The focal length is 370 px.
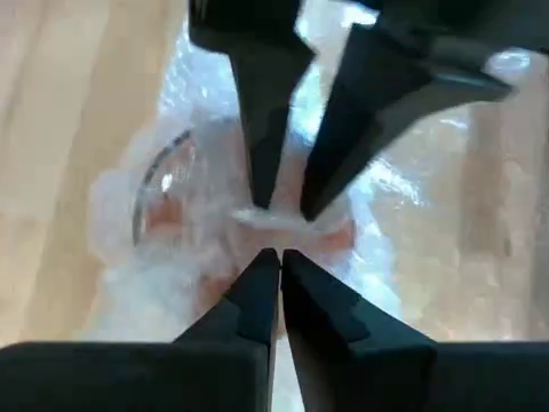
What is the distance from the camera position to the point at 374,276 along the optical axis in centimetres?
24.3

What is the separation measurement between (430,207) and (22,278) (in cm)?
25.9

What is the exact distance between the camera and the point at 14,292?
200 mm

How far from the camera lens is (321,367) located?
0.069 meters

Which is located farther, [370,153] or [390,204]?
[390,204]

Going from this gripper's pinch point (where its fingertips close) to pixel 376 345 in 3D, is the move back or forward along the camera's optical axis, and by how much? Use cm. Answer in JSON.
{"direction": "back", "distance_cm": 5.1}

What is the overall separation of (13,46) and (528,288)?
372 millimetres

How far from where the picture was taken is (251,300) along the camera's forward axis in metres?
0.072

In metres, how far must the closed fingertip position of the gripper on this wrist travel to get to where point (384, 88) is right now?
0.058

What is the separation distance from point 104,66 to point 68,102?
0.031 m

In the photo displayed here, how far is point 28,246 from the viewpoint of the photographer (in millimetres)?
203

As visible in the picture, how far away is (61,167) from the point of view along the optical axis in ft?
0.691

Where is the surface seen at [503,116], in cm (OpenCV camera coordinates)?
(16.7, -6.5, 27.7)

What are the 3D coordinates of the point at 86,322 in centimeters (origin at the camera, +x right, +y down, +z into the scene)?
(-10.8, 6.7, 20.6)

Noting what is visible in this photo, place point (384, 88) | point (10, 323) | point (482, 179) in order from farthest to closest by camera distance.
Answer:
point (482, 179) → point (10, 323) → point (384, 88)

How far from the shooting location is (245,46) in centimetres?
8.4

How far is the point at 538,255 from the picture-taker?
27.2 centimetres

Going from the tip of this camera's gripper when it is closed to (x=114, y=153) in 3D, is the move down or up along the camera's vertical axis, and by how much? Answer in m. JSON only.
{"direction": "up", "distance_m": 0.050}

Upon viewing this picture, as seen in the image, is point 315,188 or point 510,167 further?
point 510,167

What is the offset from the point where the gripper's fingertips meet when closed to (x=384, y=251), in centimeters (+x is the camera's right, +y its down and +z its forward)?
(6.7, 1.1, 13.8)

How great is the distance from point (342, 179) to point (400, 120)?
28 mm

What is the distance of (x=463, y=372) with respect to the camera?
0.037 m

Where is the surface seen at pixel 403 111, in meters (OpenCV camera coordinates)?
(0.035, -0.026, 0.104)

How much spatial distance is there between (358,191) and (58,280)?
7.52 inches

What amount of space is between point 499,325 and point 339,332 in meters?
0.252

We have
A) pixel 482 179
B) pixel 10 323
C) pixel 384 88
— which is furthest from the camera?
pixel 482 179
